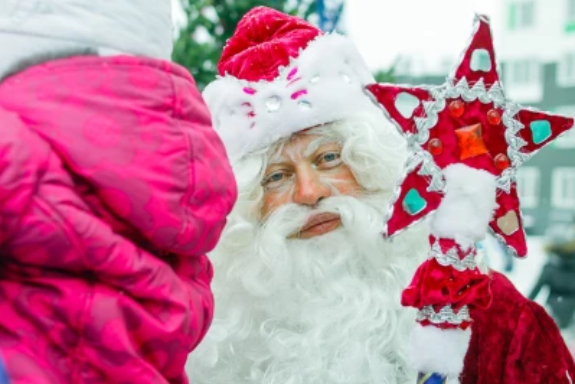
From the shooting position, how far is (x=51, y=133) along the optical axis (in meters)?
1.02

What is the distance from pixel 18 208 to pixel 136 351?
250 millimetres

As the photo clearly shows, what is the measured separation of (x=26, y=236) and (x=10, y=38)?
0.30 m

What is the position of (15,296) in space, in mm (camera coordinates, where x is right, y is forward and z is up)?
(-339, 999, -131)

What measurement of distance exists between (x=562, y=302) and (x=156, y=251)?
251 inches

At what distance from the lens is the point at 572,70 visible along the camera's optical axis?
71.8 feet

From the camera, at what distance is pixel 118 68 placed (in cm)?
107

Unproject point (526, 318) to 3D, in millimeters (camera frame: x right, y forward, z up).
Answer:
(546, 1753, -288)

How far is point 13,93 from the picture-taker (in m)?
1.05

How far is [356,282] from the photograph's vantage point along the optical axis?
1.94 meters

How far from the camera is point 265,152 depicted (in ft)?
6.60

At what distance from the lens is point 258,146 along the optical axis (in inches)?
78.7

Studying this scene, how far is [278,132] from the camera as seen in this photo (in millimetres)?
1968

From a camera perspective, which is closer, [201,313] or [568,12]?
[201,313]

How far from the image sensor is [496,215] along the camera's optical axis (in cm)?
160

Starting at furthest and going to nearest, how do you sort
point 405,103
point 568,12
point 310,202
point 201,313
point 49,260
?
point 568,12 > point 310,202 > point 405,103 > point 201,313 > point 49,260

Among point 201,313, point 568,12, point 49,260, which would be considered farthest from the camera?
point 568,12

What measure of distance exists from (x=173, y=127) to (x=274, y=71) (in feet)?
3.27

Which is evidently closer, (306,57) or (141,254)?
(141,254)

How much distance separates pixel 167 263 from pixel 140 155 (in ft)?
0.57

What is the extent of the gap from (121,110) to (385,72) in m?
3.52

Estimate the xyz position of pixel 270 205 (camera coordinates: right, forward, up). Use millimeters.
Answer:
(-44, 2023, -35)

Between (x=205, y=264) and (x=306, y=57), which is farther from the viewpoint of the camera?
(x=306, y=57)
